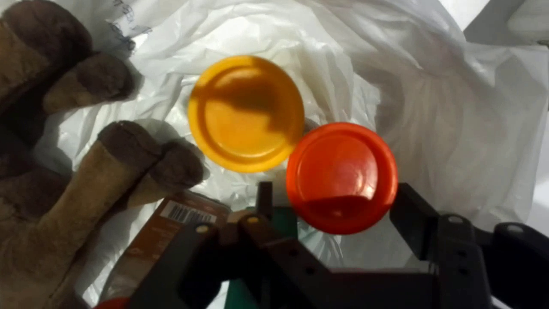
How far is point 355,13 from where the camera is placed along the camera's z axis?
12.4 centimetres

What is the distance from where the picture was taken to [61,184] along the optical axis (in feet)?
0.596

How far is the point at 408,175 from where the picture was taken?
172 mm

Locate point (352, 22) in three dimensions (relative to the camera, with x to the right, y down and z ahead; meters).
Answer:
(0.032, -0.056, 0.131)

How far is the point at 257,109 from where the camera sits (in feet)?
0.450

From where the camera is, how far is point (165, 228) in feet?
0.539

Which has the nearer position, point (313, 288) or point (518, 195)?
point (313, 288)

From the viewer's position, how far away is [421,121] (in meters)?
0.165

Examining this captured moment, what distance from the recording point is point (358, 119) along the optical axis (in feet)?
0.605

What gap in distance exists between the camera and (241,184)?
203 mm

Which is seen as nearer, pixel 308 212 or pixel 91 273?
pixel 308 212

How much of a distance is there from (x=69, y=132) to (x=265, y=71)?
0.132m

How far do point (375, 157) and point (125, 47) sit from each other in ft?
0.478

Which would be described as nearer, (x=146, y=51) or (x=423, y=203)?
(x=423, y=203)

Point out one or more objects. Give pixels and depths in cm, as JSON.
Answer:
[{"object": "red-lidded cup", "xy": [341, 171], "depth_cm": 14.7}]

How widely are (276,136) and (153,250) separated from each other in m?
0.080

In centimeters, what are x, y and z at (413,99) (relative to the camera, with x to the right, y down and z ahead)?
(7.4, -3.1, 17.0)

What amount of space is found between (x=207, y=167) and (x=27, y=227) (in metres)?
0.096
